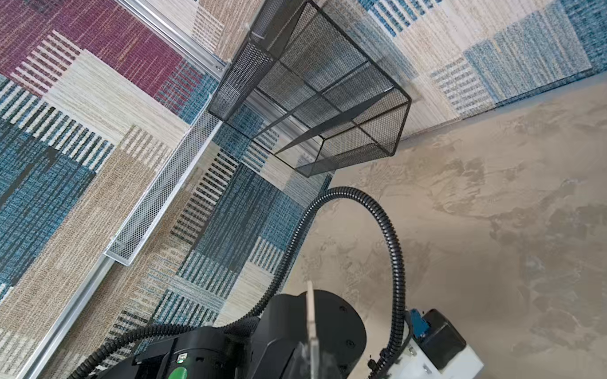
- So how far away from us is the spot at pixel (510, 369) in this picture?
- roughly 0.292 m
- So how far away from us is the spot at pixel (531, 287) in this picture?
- roughly 0.317 m
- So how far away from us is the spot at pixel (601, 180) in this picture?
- roughly 0.317 m
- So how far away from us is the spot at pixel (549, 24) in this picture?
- roughly 0.398 m
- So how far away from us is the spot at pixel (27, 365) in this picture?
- roughly 0.584 m
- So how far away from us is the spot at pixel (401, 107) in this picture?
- roughly 0.595 m
